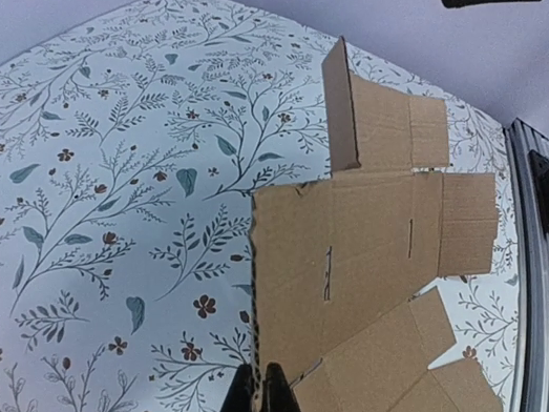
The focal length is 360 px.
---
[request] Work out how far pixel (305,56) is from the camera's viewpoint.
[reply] Somewhere near 20.6 inches.
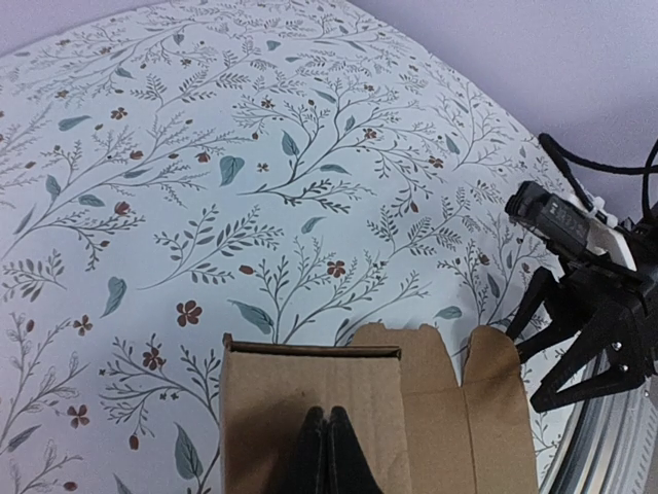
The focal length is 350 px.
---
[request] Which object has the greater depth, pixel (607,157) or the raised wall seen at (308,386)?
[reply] Pixel (607,157).
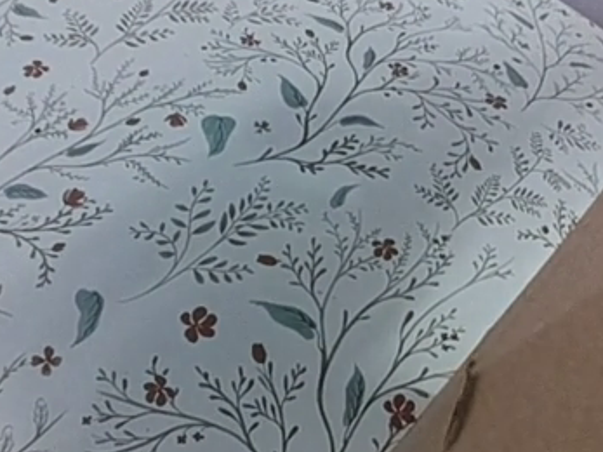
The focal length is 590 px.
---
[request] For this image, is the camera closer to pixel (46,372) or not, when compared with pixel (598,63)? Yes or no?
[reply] Yes
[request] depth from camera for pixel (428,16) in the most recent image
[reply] The camera is 18.5 inches from pixel (428,16) in the most recent image.
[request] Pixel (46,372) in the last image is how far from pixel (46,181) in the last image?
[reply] Estimated: 4.1 inches.
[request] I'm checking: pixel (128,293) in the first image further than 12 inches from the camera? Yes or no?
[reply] No
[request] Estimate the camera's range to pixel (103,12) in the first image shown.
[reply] It's about 19.9 inches away.
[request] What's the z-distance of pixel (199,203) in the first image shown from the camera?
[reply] Pixel (199,203) in the first image shown sits about 12.0 inches away.
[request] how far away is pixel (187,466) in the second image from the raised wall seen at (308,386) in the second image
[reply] Close to 4.5 inches.
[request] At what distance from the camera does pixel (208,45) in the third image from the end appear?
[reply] 19.1 inches from the camera.
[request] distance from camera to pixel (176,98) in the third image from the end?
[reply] Roughly 15.3 inches from the viewpoint.
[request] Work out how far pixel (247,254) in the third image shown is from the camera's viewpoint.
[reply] The depth is 11.2 inches.
